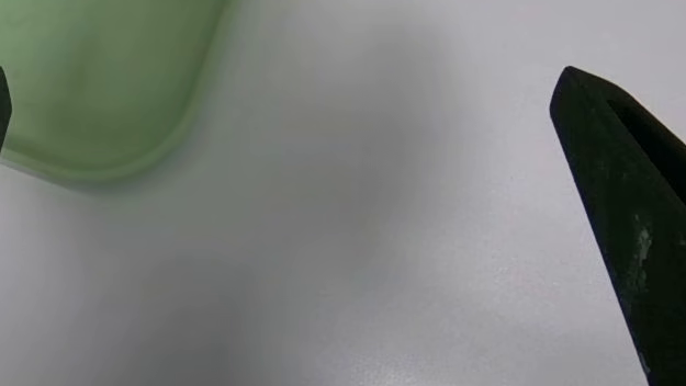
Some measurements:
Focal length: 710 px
- If you measured straight from the surface at column 102, row 182 to the surface at column 550, row 15 with a ruler, what would you get? Reply in plain English.
- Straight-line distance, the surface at column 102, row 182 to the surface at column 550, row 15: 14.7 centimetres.
- If you measured straight from the surface at column 261, row 297 to the surface at column 311, row 263 with a ruler, what would you get? Reply in plain English.
- Straight-line distance, the surface at column 261, row 297 to the surface at column 311, row 263: 1.8 centimetres.
- If you measured straight from the surface at column 414, row 166 to the surface at column 492, row 132 with a ruler, what would you get? Reply in plain English.
- Straight-line distance, the surface at column 414, row 166 to the surface at column 492, row 132: 2.5 centimetres.
